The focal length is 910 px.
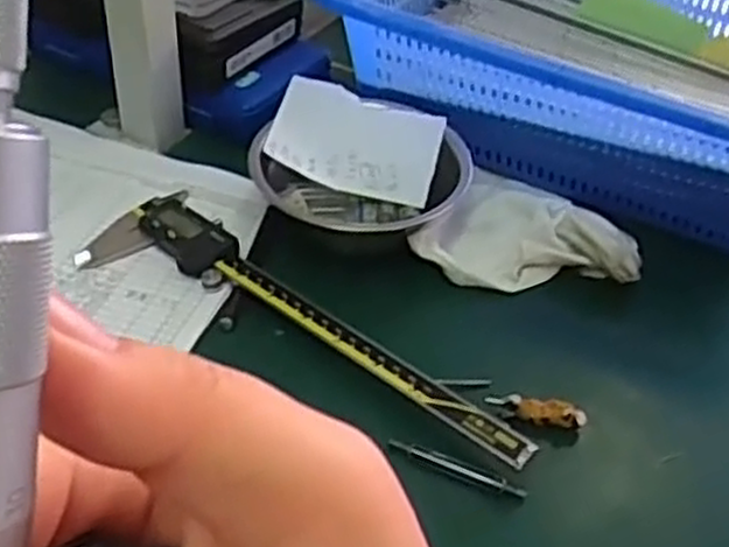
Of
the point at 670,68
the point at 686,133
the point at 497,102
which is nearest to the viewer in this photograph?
the point at 686,133

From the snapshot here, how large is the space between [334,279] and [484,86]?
14.9 centimetres

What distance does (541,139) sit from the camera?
0.56m

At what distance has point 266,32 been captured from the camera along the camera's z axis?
60.7 centimetres

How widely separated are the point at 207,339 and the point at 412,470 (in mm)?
134

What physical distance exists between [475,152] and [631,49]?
0.486 feet

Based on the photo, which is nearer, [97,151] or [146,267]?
[146,267]

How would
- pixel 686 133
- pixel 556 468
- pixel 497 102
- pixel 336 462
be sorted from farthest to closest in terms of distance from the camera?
pixel 497 102
pixel 686 133
pixel 556 468
pixel 336 462

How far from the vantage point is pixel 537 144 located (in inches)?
22.08

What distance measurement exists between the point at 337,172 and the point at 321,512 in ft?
1.42

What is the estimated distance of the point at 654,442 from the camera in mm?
447

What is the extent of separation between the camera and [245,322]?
499mm

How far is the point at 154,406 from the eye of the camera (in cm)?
11.6

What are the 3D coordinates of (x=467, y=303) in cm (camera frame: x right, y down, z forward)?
(5.9, 1.7, 52.0)

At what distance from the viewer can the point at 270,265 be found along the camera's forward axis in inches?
20.88

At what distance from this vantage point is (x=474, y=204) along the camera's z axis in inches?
21.67

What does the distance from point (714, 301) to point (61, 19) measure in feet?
1.57

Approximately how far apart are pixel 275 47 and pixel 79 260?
0.21 metres

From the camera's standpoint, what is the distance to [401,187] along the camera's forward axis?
1.778 ft

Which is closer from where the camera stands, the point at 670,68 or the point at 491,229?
the point at 491,229

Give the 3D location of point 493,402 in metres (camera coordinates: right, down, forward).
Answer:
(0.065, 0.065, 0.457)

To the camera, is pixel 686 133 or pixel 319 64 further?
pixel 319 64

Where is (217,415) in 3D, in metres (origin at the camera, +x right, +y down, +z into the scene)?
(-0.019, 0.019, 0.120)
